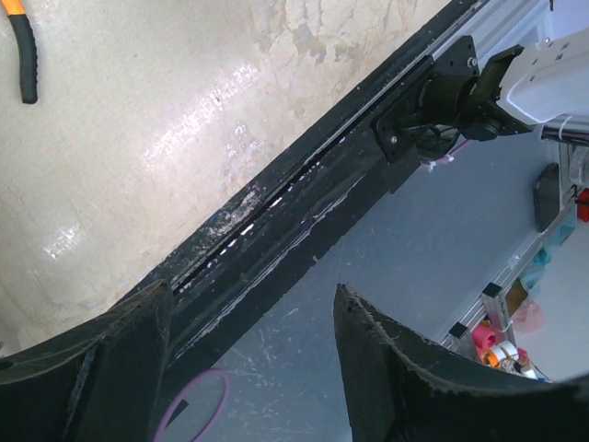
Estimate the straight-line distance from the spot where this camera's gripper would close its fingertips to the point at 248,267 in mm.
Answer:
318

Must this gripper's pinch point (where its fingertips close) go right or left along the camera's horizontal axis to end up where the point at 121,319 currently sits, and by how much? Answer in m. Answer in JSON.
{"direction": "left", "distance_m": 0.029}

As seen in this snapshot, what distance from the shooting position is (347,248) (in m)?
0.54

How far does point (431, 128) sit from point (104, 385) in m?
0.53

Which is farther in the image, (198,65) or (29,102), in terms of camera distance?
(198,65)

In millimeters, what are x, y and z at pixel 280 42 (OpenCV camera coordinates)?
(-15, -179, 399)

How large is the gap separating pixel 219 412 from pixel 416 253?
1.239 feet

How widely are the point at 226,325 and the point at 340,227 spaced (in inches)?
7.47

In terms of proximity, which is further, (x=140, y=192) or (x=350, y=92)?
(x=350, y=92)

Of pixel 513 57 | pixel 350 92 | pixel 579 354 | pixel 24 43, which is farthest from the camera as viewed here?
pixel 579 354

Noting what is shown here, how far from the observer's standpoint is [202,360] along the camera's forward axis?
46.1cm

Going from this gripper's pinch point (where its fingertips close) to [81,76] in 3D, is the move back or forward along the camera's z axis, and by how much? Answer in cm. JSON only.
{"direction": "forward", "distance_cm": 16.0}

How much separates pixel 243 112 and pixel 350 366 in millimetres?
327

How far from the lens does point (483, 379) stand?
2.58 inches

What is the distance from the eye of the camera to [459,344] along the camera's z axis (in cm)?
79.6

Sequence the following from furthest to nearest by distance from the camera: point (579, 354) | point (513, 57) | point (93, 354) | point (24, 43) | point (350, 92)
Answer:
point (579, 354) > point (350, 92) > point (513, 57) > point (24, 43) > point (93, 354)

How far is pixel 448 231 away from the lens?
2.222 feet

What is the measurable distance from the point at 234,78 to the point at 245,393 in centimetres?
39.3

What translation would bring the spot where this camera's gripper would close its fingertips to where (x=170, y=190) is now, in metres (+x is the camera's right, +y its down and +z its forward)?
(-0.106, -0.056, 0.234)

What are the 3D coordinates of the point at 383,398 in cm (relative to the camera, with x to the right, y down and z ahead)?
(1.9, 3.8, 8.6)

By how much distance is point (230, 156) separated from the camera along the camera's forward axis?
0.41m

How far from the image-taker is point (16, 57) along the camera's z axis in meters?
0.28

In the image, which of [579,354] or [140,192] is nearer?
[140,192]

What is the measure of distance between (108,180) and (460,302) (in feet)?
2.24

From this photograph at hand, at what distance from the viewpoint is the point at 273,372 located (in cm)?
53.9

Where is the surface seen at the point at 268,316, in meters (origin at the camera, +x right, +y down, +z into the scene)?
(-0.034, 0.121, 0.499)

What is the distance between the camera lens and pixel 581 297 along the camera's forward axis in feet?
7.66
